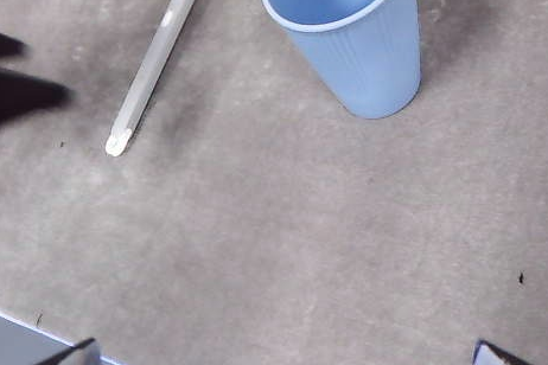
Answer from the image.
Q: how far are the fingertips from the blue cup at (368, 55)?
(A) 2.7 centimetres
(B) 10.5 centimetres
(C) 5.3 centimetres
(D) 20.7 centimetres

D

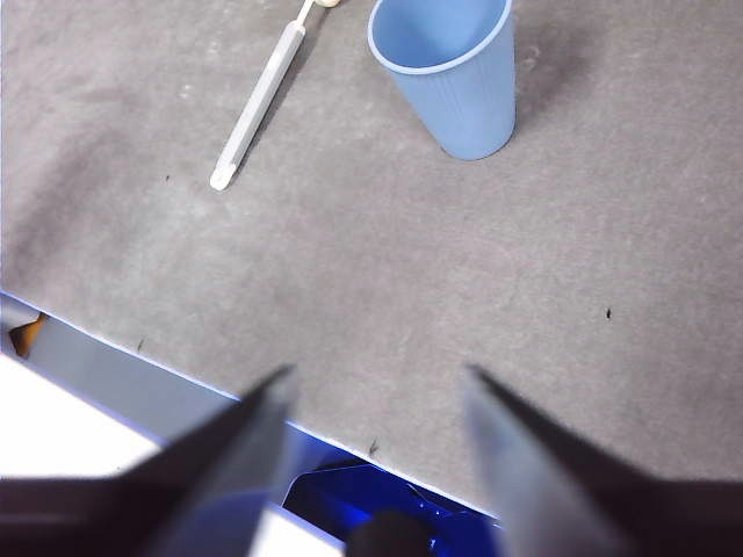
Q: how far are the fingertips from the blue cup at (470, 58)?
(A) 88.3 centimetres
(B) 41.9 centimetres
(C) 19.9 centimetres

C

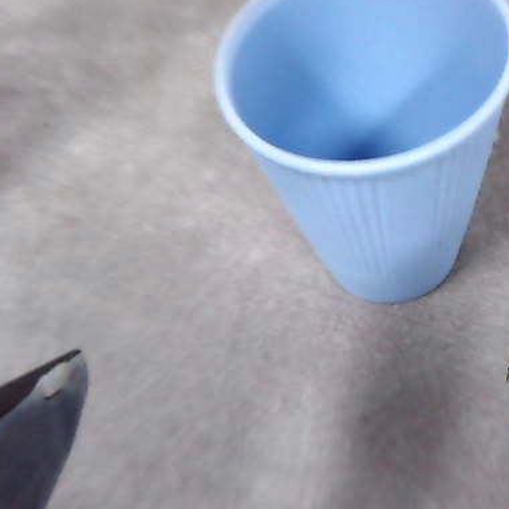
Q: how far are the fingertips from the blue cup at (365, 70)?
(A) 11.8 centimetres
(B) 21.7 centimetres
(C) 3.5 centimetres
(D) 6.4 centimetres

A

